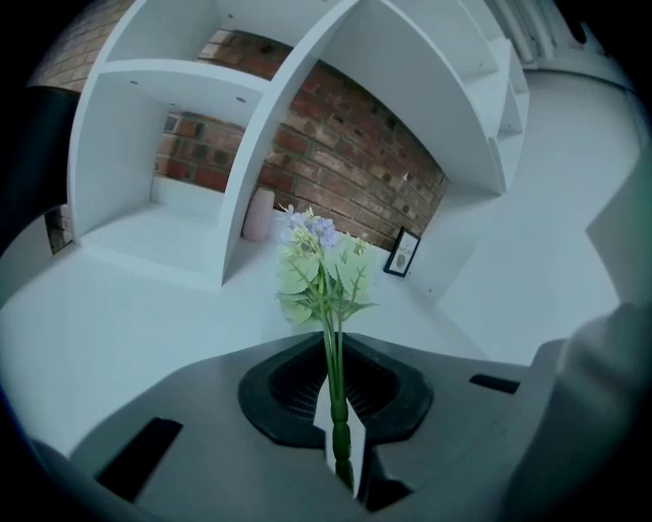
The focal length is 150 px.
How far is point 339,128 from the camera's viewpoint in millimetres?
389

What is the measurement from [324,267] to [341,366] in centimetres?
7.3

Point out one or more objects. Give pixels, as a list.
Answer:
- flowers [321, 256]

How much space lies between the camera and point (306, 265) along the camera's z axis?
12.2 cm

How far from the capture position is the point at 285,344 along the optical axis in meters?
0.087

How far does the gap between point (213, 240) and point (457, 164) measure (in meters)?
0.764

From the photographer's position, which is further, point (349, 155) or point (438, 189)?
point (438, 189)

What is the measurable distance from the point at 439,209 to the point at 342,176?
1.560ft

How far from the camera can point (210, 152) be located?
0.999ft

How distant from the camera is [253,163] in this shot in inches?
6.56

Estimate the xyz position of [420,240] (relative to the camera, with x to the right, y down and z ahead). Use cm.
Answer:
(42.2, -8.5, 65.8)

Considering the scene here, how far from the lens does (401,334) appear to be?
0.280 metres

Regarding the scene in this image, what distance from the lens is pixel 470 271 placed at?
1.480ft

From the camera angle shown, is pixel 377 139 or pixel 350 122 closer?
pixel 350 122

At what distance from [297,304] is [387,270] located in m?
0.574

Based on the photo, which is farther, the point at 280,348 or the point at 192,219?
the point at 192,219

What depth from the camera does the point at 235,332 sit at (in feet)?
0.484

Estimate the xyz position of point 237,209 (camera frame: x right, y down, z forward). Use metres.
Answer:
(-0.119, -0.063, 0.178)
